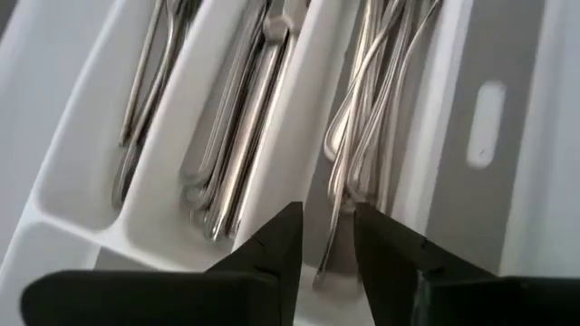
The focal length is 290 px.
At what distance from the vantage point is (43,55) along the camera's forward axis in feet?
0.624

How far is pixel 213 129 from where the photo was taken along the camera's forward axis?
0.165 m

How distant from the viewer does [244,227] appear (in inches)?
4.87

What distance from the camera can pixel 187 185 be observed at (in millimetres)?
161

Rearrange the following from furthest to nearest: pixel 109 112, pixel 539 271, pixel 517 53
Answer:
pixel 109 112, pixel 517 53, pixel 539 271

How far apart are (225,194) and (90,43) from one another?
0.163 m

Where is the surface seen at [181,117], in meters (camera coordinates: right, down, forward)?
(-0.059, -0.026, 0.156)

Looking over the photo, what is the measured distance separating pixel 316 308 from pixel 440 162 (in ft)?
0.297

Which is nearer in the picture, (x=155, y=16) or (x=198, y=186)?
(x=198, y=186)

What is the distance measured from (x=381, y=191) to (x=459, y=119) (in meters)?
0.054

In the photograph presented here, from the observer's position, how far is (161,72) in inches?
7.33

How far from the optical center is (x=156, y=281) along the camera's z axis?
0.115 ft

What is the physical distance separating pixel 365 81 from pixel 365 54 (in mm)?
14

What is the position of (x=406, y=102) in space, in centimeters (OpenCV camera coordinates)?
(5.8, -3.2, 15.0)

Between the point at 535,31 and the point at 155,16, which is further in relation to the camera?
the point at 155,16

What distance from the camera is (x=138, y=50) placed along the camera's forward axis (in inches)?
7.37

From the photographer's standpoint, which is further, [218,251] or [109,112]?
[109,112]

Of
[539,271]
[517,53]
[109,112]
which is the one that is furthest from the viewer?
[109,112]

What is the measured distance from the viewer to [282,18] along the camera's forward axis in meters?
0.168

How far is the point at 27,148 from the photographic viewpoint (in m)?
0.190

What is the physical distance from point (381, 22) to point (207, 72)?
99mm

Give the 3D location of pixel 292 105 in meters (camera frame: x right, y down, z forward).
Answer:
(0.000, -0.029, 0.140)

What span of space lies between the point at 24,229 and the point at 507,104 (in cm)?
25.0
